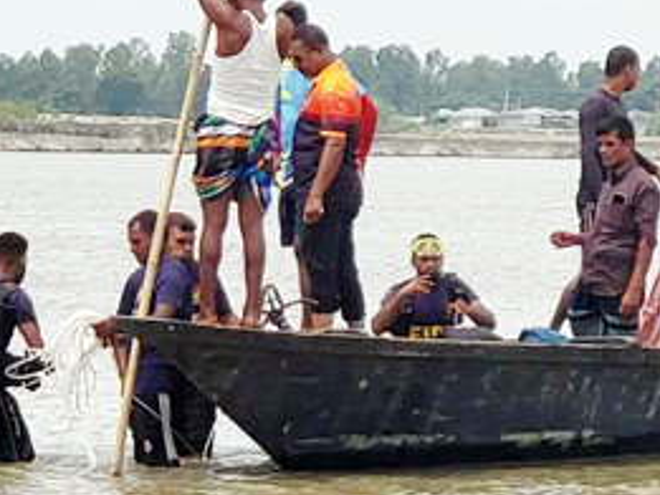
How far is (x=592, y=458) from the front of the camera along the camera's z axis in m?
13.9

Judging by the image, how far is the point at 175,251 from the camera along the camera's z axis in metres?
13.1

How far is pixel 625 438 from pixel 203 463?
2.17 metres

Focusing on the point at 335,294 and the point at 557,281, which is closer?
the point at 335,294

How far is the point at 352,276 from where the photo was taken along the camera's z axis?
1381cm

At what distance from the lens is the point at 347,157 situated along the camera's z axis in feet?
44.0

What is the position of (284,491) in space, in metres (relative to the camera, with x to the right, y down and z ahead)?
(-0.21, 1.14, 12.70)

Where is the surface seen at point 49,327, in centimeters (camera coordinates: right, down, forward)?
(-256, 73, 2495)

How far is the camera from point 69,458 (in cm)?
1416

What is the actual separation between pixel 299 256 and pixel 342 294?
321 millimetres

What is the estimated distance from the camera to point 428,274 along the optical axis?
13.8 meters

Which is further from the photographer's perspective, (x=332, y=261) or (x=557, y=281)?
(x=557, y=281)

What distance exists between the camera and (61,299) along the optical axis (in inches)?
1114

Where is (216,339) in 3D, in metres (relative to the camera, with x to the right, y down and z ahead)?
(-0.51, 0.42, 12.29)

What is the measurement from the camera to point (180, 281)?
13.0 meters

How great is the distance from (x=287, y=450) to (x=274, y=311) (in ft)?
2.43

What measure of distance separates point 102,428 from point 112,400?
1.58 metres

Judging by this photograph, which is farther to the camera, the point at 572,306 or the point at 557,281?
the point at 557,281

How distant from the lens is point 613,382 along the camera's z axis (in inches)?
534

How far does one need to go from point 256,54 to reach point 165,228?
3.13 ft

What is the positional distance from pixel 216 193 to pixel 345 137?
2.27 ft
